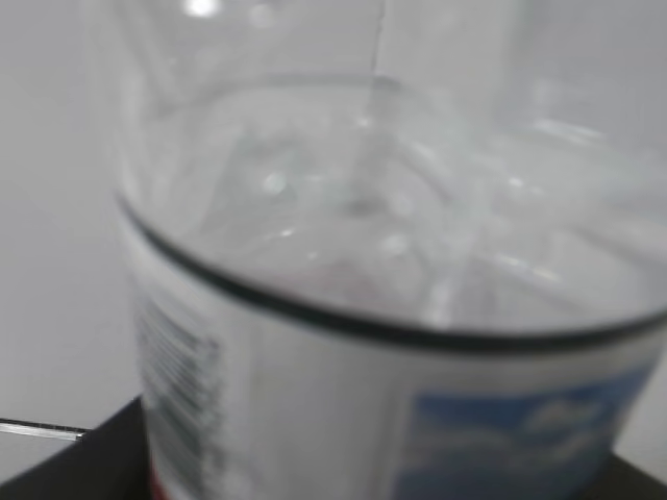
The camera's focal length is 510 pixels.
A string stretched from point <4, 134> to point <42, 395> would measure 15.1 cm.
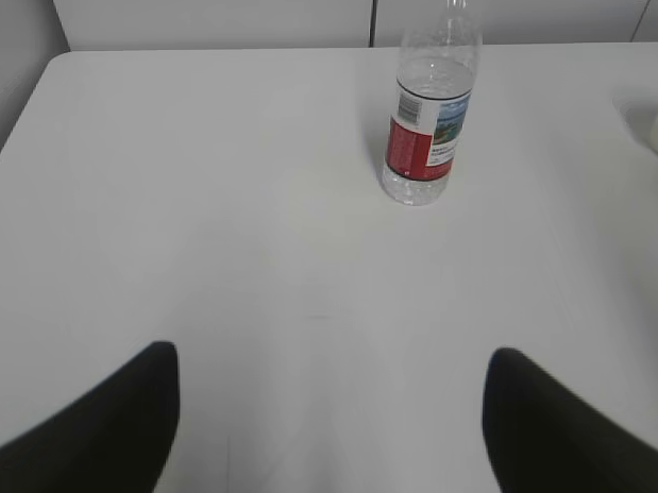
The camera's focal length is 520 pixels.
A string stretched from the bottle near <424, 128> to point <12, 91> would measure 50.6 cm.
